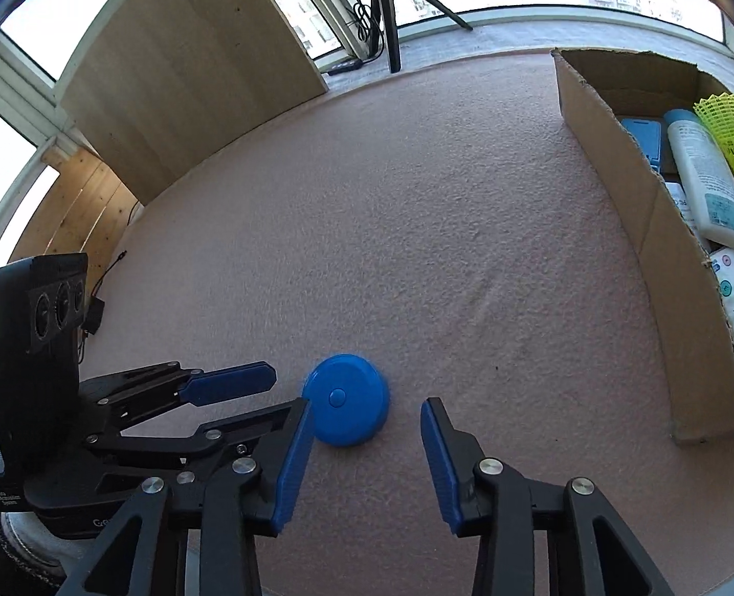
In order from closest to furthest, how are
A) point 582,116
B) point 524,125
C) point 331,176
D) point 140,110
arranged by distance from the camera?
point 582,116 < point 524,125 < point 331,176 < point 140,110

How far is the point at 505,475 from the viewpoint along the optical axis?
0.068 m

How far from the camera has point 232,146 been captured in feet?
1.558

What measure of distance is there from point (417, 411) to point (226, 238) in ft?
0.889

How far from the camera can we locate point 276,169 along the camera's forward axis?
0.338m

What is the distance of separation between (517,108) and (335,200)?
0.612 feet

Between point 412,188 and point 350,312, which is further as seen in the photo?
point 412,188

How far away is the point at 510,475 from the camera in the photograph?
0.222ft

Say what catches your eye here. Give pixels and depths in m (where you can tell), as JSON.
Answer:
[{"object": "wooden board", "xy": [185, 72]}, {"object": "open cardboard box", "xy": [615, 185], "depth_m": 0.136}, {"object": "yellow shuttlecock", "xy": [727, 128]}, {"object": "white bottle", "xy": [708, 179]}]

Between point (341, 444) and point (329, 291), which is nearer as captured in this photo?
point (341, 444)

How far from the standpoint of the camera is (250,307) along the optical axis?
243 mm

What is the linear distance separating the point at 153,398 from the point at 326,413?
0.320 feet

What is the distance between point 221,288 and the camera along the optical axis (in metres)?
0.276

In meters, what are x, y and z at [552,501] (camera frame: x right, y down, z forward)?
(0.050, 0.053, 0.060)

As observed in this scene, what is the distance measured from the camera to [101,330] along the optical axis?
0.437 metres

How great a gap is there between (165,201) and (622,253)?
2.341 ft

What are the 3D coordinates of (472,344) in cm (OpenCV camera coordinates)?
(5.4, 2.3, 15.4)

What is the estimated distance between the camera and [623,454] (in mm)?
94
